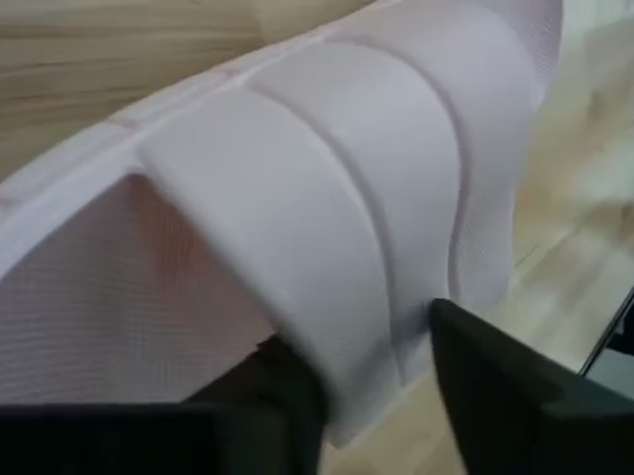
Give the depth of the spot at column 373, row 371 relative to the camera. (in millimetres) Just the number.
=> 98
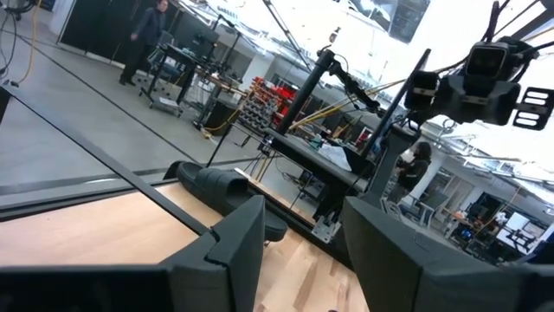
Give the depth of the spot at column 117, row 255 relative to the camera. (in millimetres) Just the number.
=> 305
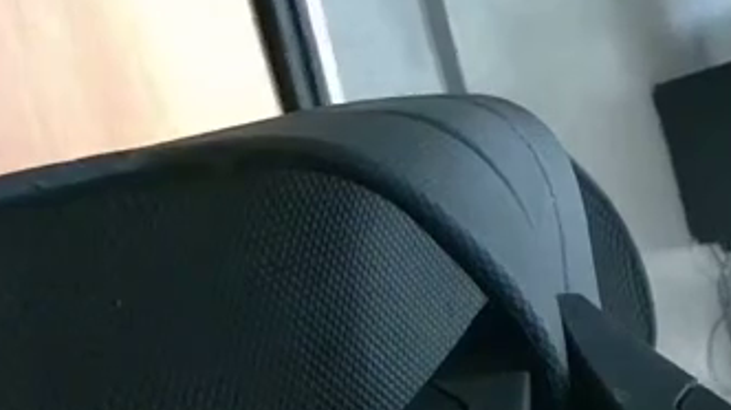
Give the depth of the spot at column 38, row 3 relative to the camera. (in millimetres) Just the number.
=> 239
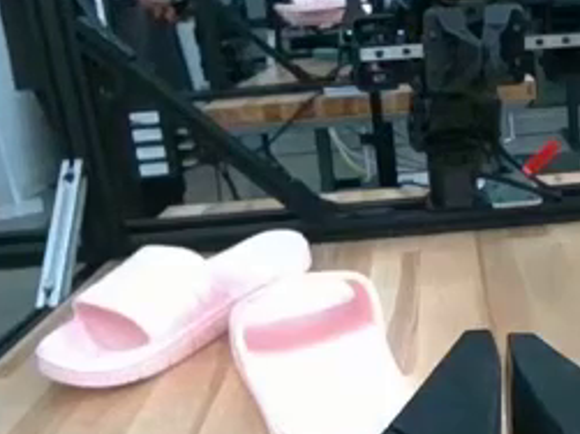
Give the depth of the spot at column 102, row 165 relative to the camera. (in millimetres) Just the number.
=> 794
